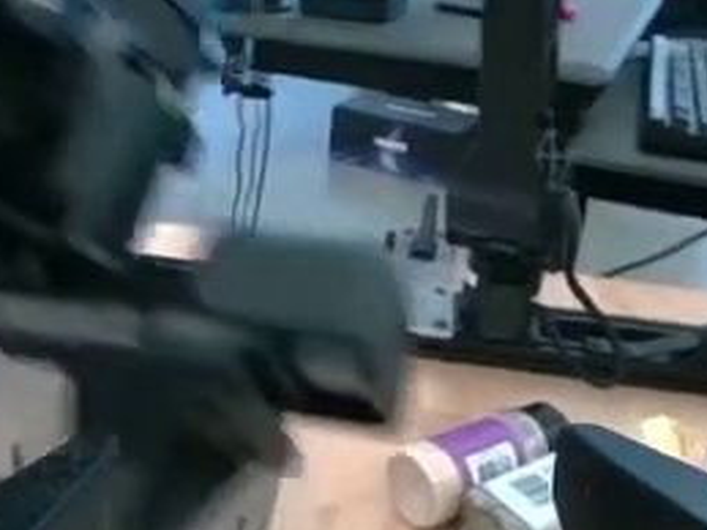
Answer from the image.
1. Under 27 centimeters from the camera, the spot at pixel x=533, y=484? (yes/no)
no
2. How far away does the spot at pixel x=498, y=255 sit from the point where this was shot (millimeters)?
665
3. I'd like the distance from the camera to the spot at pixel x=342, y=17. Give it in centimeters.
108.8
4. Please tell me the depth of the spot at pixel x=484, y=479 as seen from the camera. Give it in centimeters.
49.2
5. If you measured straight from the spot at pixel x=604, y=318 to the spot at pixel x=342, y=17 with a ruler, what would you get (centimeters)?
54.9
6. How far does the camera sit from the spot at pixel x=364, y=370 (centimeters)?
14.5
